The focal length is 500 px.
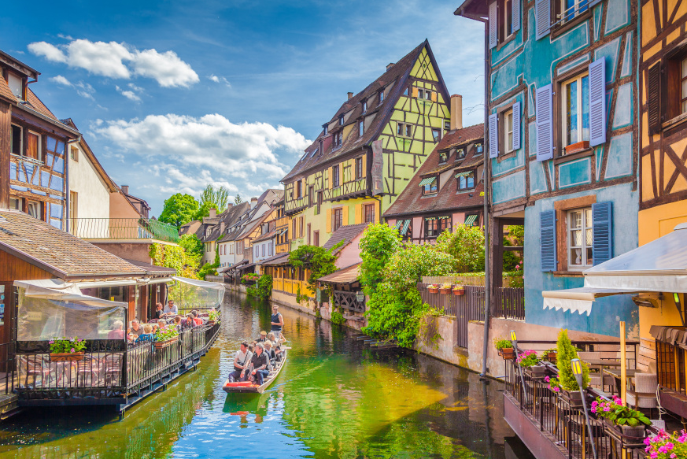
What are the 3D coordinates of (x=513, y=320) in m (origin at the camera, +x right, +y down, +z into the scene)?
(4.66, 2.48, 13.52)

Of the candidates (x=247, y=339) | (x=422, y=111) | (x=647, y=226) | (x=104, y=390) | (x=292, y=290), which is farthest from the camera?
(x=292, y=290)

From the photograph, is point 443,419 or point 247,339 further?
point 247,339

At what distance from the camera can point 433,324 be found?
1835cm

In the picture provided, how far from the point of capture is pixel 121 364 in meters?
11.1

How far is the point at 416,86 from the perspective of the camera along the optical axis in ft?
102

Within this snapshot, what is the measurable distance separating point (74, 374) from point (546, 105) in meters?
12.2

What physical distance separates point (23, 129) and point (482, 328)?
17.2m

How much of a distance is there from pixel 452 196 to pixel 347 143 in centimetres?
1220

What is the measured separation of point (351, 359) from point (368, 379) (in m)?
3.37

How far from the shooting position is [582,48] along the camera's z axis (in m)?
10.6

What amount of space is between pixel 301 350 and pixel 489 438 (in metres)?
11.5

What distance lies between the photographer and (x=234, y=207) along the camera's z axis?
74.4 metres

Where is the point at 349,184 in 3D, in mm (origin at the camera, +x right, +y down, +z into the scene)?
(417, -2915, 32339)

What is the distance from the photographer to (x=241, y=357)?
14.3 metres

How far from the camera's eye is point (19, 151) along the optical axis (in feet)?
58.5

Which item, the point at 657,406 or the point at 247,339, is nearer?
the point at 657,406

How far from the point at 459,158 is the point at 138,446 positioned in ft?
66.8

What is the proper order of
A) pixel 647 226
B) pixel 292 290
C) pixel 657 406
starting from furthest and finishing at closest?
pixel 292 290 > pixel 647 226 > pixel 657 406

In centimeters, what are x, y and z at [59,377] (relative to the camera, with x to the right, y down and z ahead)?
(-612, 319, 1074)

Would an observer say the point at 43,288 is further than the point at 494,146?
No

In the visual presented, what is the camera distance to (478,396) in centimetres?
1279

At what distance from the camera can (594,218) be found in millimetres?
9981
